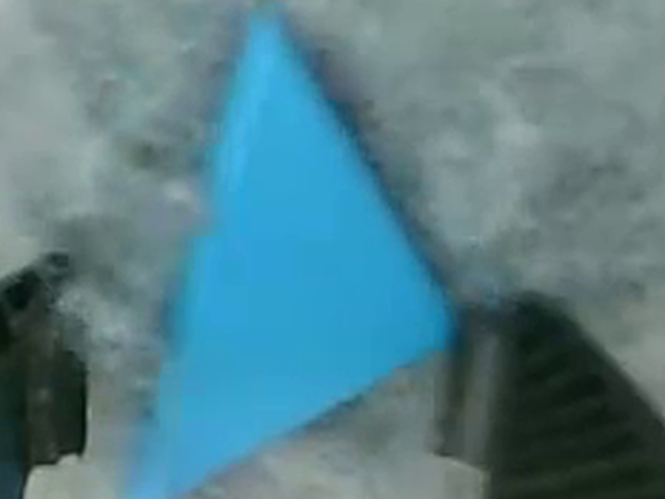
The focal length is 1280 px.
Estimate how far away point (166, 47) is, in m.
0.107
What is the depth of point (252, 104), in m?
0.106
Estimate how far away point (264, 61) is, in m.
0.105
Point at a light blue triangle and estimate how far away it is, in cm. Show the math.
Pixel: (281, 260)
Edges: (189, 257), (449, 323)
Span in pixels = √((449 - 189)² + (323 - 257)²) = 268 px
True span ≈ 2.5 cm
Depth = focal length · true span / span in pixels = 1280 · 2.5 / 268 = 11.9 cm
